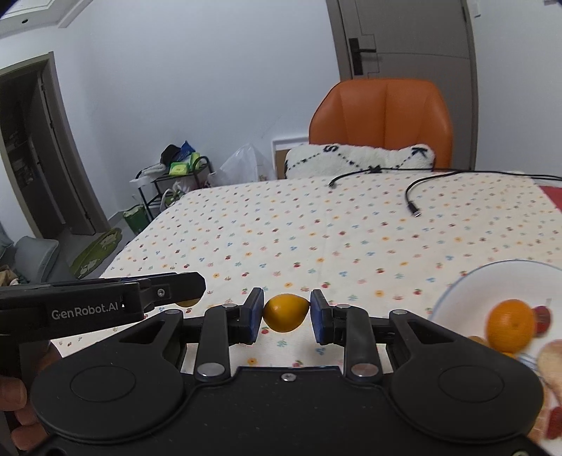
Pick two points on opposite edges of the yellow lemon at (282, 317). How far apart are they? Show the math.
True size ≈ 2.1 cm
Edge pixels: (278, 332), (291, 294)
Size in the image = sqrt((291 - 278)^2 + (332 - 294)^2) = 40 px
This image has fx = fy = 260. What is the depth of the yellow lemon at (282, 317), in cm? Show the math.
Distance from the camera = focal length * true size / size in the image = 260 * 2.1 / 40 = 13.7 cm
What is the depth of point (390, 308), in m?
0.209
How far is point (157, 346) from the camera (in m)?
0.063
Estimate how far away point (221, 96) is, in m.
1.554
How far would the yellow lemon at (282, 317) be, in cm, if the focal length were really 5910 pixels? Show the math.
Distance from the camera = focal length * true size / size in the image = 5910 * 2.1 / 40 = 310.3 cm
